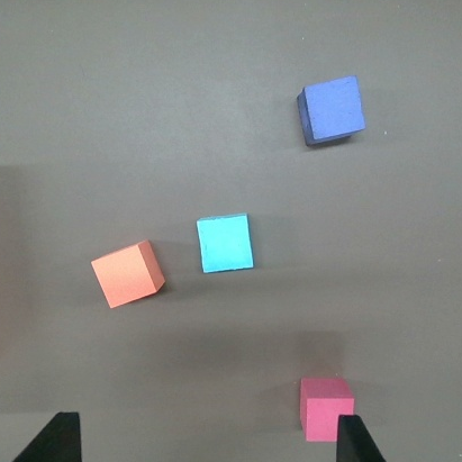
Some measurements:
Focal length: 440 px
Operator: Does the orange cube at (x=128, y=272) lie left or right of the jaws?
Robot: Left
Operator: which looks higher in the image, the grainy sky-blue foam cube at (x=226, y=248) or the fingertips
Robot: The grainy sky-blue foam cube at (x=226, y=248)
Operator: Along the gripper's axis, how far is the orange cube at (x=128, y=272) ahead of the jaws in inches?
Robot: Roughly 13 in
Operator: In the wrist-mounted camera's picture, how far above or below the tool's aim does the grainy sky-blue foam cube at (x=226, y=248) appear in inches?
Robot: 2 in up
